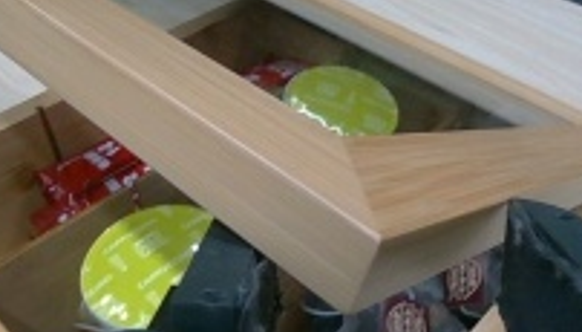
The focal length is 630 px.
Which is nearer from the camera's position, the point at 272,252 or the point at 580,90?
the point at 272,252

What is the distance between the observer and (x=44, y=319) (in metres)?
0.25

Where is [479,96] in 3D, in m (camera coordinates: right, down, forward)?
(0.086, -0.031, 0.282)

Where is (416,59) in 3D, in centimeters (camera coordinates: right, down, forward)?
(6.2, -5.2, 30.7)

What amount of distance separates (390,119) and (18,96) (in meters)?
0.28

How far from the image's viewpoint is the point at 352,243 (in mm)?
81

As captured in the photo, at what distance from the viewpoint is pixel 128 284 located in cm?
20.8

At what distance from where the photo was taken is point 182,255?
0.707 feet

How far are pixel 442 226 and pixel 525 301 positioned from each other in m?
0.02

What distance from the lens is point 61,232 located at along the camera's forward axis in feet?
0.78

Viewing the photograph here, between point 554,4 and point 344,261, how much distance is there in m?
0.50

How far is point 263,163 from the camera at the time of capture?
8.6cm

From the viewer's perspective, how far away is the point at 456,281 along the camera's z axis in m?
0.22

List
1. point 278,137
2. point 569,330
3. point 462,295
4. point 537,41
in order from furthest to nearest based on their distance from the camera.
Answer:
point 537,41 → point 462,295 → point 278,137 → point 569,330

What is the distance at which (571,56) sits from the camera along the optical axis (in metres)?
0.45

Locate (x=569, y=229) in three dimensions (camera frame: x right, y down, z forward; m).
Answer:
(0.039, 0.009, 0.084)

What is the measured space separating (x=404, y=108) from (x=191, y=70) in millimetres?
182

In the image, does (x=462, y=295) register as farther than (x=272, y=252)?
Yes

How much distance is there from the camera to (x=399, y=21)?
0.49 meters

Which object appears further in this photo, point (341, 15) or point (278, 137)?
point (341, 15)

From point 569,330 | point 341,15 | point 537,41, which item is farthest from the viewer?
point 537,41

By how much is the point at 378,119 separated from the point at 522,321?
17.2 cm
